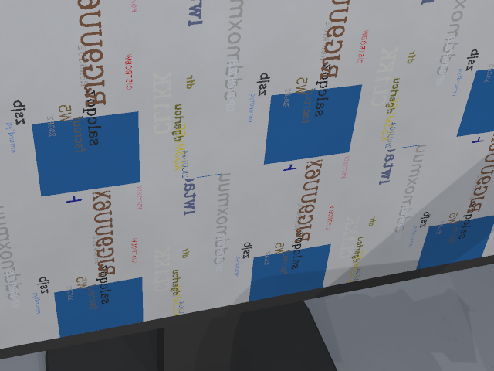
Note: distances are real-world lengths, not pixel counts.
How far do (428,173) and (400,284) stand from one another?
0.750 feet

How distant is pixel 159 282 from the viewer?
508 millimetres

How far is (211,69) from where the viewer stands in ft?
1.354

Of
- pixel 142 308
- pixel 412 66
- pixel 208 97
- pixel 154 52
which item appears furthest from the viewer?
pixel 142 308

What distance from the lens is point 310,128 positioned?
0.460m

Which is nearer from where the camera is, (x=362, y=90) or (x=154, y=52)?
(x=154, y=52)

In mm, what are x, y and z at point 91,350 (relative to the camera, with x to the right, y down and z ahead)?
(-123, 130, 633)

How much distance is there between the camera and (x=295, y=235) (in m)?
0.517

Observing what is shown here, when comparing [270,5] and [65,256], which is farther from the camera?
[65,256]

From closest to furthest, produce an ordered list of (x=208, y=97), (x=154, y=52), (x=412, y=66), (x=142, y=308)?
(x=154, y=52)
(x=208, y=97)
(x=412, y=66)
(x=142, y=308)

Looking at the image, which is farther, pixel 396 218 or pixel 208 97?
pixel 396 218

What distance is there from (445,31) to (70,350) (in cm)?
37.8

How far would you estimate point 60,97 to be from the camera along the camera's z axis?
397 millimetres

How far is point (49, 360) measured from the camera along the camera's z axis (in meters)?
0.623

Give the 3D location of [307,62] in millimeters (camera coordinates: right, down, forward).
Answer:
(32, -65, 429)

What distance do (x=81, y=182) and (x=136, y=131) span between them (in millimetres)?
43

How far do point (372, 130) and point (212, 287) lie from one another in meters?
0.148

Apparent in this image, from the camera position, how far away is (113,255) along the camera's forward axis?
0.480 m

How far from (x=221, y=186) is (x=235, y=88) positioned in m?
0.069

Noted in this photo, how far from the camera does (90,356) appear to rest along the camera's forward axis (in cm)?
62.8

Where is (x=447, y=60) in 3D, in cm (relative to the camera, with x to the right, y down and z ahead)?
(11.4, -7.1, 45.7)

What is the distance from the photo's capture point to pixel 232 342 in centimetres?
58.9

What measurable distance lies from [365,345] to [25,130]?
0.374 m
